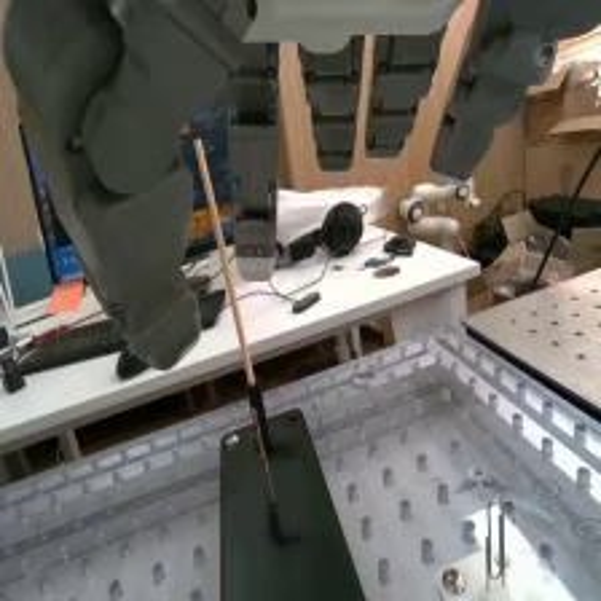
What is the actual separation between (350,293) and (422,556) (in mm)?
550

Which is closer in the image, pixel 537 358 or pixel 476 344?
pixel 537 358

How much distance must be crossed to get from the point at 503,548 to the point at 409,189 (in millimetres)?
2657

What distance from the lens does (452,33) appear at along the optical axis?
2534 mm

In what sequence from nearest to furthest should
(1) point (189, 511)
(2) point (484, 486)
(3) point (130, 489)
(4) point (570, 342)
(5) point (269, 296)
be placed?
(2) point (484, 486)
(1) point (189, 511)
(3) point (130, 489)
(4) point (570, 342)
(5) point (269, 296)

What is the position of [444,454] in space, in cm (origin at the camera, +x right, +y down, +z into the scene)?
(9.3, 7.9, 24.5)

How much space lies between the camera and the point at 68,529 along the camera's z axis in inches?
10.36

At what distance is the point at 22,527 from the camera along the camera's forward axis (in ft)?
0.911

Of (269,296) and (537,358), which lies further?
(269,296)

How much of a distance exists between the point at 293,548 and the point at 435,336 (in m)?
0.238

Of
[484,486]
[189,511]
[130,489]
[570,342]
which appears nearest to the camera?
[484,486]

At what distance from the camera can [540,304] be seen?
1.268 ft

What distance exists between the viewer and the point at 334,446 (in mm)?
276

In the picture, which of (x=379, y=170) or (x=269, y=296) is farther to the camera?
(x=379, y=170)

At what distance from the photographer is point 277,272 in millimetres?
969

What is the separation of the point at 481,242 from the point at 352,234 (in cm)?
235.9

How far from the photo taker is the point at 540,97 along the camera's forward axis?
272.2 cm

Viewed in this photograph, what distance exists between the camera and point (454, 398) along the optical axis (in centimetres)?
29.2

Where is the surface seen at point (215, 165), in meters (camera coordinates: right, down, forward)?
(-0.221, -0.252, 0.918)

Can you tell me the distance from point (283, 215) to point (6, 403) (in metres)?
0.670

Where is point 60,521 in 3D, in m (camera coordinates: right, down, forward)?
(-0.182, 0.126, 0.272)

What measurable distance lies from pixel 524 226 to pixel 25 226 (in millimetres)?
3202

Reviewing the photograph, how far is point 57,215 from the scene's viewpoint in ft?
3.002
